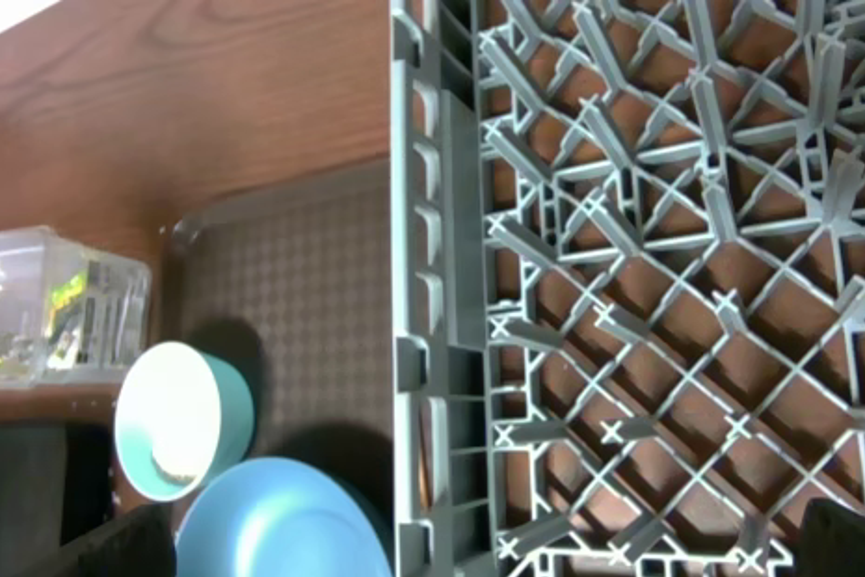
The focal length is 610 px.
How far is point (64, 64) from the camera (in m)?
0.683
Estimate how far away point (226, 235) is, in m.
0.526
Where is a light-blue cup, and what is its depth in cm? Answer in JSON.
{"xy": [186, 408], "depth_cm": 49.7}
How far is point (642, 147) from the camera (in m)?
0.363
